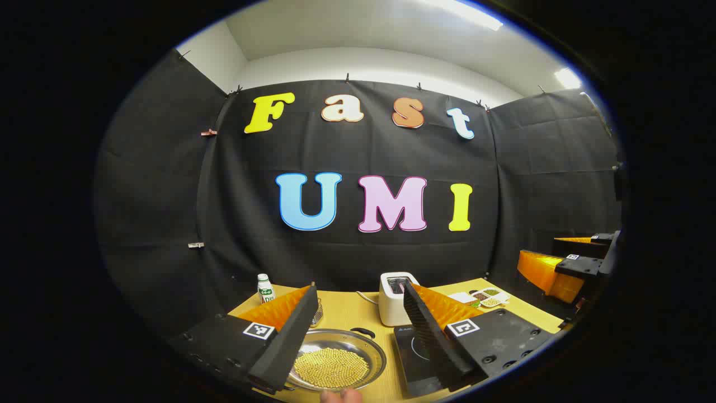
how far between the surface at (354, 199) and the dark handle located at (363, 331)
A. 68.0 cm
B. 146.5 cm
A
From where the camera stands, is the surface at (348, 139) or the dark handle located at (363, 331) closer?
A. the surface at (348, 139)
B. the dark handle located at (363, 331)
B
Checking: how far is the surface at (220, 227) from my camera right now?
A. 47.0 cm
B. 80.3 cm
B
Find the distance between the surface at (502, 249) and the camera.
A. 185.0 cm
B. 86.2 cm
B
Is the surface at (240, 309) more distant from the camera than 30 cm?
A. Yes
B. No
A
please estimate depth for the surface at (386, 270)
A. 89.1 cm
B. 428.2 cm
C. 195.3 cm
D. 40.6 cm
A
Find the distance between the surface at (220, 227) and the surface at (321, 294).
A. 34.8 cm
B. 70.2 cm
C. 17.2 cm
B
What's the camera depth reading for the surface at (321, 294)?
A. 120.7 cm
B. 73.9 cm
C. 197.0 cm
B
